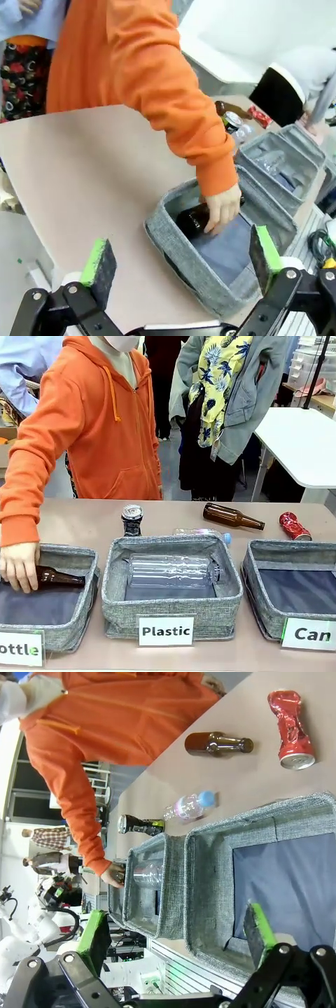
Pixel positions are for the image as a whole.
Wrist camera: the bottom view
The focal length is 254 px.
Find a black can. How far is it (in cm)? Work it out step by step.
Position in the image: (141, 825)
Endpoints: (118, 823), (164, 827)
Size in pixels = sqrt((164 - 118)^2 + (827 - 823)^2) = 46 px
Actual size ≈ 13.3 cm
Distance from the camera = focal length * actual size / size in pixels = 254 * 13.3 / 46 = 73.4 cm
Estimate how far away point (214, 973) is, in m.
0.69
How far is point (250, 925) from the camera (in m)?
0.13
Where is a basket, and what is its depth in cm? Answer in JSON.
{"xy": [267, 815], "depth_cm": 30.8}
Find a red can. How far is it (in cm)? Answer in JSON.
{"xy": [289, 729], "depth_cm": 29.9}
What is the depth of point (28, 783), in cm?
506.3
